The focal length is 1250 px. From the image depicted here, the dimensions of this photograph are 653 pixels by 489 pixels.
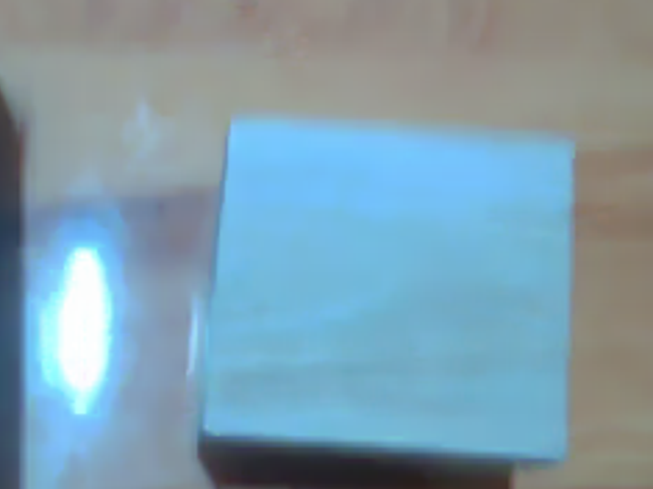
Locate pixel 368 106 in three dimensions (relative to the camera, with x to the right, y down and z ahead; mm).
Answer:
(9, -31, 288)

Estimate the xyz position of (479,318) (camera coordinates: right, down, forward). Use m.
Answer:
(0.027, 0.013, 0.228)

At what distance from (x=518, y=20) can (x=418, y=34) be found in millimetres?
22

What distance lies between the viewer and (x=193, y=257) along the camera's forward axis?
28.2cm

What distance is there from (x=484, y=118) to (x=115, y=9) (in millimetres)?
87

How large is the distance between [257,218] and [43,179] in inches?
3.01

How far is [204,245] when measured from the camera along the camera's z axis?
0.926ft

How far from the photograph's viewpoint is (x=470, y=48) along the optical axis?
291mm

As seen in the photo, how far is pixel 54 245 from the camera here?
0.914ft

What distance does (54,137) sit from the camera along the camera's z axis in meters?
0.280

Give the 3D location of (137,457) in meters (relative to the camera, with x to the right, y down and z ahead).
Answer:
(-0.042, 0.048, 0.278)

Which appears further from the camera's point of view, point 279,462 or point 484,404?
point 279,462

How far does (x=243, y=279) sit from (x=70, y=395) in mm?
74

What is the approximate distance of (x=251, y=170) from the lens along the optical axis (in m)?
0.224

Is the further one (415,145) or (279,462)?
(279,462)

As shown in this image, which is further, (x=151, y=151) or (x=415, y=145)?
(x=151, y=151)

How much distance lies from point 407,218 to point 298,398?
0.037 metres

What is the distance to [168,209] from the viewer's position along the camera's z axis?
0.282 metres

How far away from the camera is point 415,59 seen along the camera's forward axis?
11.40 inches

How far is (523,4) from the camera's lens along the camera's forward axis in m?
0.293

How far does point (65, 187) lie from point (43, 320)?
31 mm
